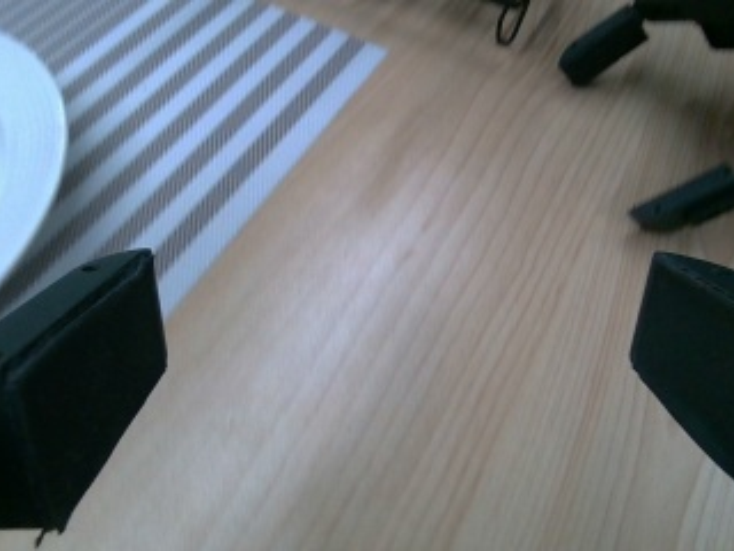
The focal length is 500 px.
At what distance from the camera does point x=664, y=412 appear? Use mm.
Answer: 188 mm
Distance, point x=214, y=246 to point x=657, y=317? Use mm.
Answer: 182 mm
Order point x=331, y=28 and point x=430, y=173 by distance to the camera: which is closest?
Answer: point x=430, y=173
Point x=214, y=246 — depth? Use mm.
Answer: 222 mm
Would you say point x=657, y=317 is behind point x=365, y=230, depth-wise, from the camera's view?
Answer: no
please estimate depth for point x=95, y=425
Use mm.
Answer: 70 mm
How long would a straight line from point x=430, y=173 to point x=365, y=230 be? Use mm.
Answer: 46 mm
